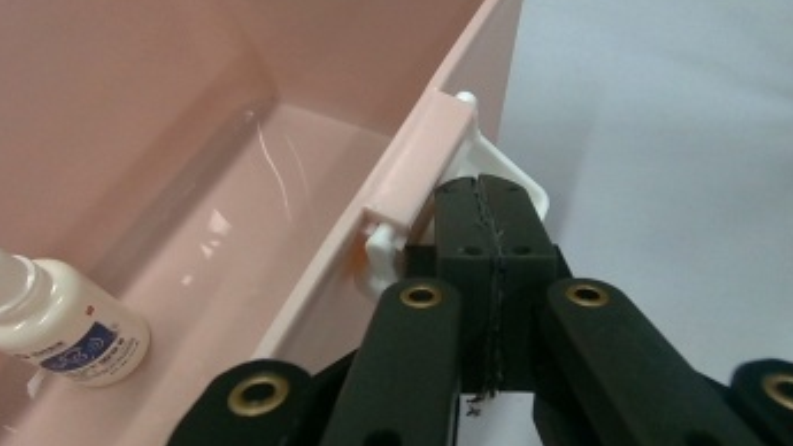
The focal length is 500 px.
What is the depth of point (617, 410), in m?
0.05
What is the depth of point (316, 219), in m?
0.24
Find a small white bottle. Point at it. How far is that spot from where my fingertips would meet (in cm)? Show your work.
Where the fingertips would meet: at (465, 206), depth ≈ 10.8 cm
Small white bottle: at (54, 318), depth ≈ 15.4 cm
Forward = object depth − fingertip depth = 15.4 − 10.8 = 4.6 cm
Right of the fingertips ≈ -12.6 cm
Down from the fingertips ≈ 3.3 cm
Distance = √(forward² + right² + down²) = √(4.6² + (-12.6)² + 3.3²) = 13.8 cm
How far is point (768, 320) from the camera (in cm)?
21.1
